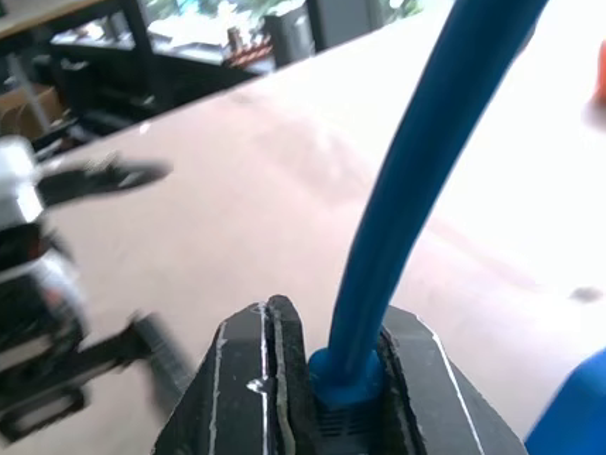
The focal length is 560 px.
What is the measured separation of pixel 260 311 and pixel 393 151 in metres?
0.034

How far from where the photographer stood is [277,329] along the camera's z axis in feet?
0.261

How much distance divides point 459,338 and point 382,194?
223 mm

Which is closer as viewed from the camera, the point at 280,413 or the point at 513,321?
the point at 280,413

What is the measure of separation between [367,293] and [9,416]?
172 mm

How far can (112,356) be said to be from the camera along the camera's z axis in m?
0.208

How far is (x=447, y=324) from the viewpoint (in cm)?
27.9

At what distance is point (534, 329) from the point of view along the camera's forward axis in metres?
0.266

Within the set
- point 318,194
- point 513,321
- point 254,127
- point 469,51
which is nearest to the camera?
point 469,51

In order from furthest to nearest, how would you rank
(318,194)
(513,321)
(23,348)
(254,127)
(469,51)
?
(254,127)
(318,194)
(513,321)
(23,348)
(469,51)

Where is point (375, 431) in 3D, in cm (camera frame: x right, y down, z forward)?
(1.0, 2.8, 7.5)

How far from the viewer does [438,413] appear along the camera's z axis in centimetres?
6.6

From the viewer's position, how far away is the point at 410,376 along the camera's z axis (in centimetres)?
7.1

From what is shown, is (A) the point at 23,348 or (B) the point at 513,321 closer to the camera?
(A) the point at 23,348

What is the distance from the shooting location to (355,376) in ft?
0.242

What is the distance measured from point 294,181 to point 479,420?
1.231 ft

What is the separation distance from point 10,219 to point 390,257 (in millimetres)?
142

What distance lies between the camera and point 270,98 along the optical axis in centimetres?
60.5

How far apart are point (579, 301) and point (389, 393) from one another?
237 millimetres

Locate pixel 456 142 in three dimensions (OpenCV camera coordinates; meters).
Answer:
(0.016, -0.009, 0.061)

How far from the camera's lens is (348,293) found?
0.224 ft

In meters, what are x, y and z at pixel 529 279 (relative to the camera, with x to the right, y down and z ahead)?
(0.115, 0.027, 0.294)
